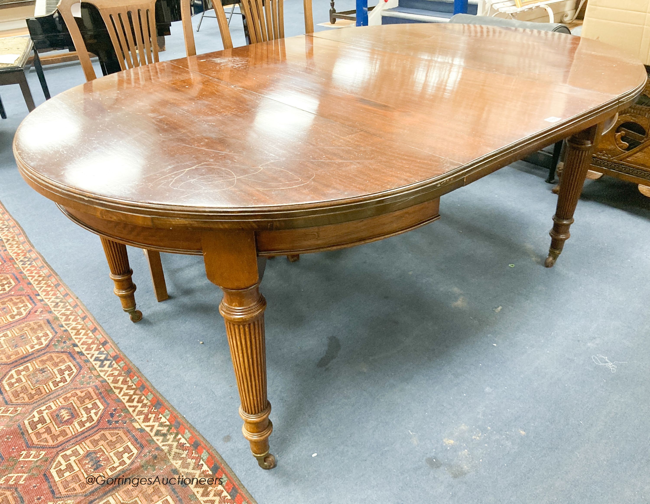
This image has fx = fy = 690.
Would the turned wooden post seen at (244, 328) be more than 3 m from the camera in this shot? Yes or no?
no

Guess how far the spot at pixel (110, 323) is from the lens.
about 2.70 m

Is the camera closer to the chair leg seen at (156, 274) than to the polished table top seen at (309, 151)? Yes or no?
no

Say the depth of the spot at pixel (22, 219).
about 3.52 m

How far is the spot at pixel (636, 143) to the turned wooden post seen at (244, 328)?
about 2.35 m

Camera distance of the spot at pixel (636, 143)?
about 3.32 m

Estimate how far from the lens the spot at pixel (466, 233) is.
about 3.26 m

